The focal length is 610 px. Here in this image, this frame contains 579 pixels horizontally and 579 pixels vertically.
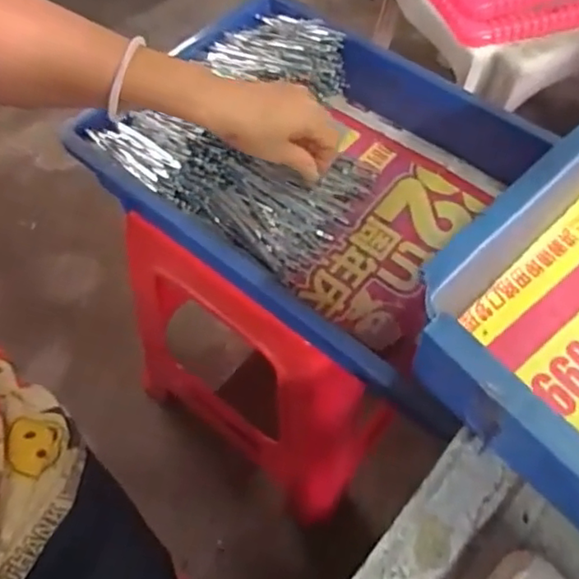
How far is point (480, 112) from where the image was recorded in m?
0.556

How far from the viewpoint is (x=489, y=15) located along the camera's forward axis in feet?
2.685

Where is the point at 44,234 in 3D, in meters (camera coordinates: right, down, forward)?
(-0.449, -0.108, 1.135)

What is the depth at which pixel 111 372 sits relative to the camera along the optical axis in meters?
1.037

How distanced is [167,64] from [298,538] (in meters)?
0.704

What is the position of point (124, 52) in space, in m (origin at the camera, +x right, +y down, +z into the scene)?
(-0.118, -0.173, 0.428)

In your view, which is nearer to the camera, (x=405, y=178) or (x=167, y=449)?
(x=405, y=178)

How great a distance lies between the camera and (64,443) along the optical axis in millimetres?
417

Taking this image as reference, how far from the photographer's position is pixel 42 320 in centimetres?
104.1

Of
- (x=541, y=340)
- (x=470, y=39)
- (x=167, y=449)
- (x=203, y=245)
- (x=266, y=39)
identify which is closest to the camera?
(x=541, y=340)

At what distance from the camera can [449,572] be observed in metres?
0.279

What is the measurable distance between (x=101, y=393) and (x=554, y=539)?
85.7 centimetres

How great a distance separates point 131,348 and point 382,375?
70.7cm

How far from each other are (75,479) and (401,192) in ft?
1.247

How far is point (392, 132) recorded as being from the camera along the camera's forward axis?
634 millimetres

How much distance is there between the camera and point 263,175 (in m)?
0.565

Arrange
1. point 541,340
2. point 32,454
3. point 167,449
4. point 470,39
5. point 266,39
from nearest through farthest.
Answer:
point 541,340
point 32,454
point 266,39
point 470,39
point 167,449

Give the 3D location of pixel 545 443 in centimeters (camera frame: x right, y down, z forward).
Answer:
(9.7, 5.7, 23.2)

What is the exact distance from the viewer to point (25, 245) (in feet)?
3.667

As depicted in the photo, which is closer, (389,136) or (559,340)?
(559,340)

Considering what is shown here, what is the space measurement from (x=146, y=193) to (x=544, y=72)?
63.0cm

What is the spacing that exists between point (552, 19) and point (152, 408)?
87.0cm

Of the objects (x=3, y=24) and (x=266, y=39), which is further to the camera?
(x=266, y=39)
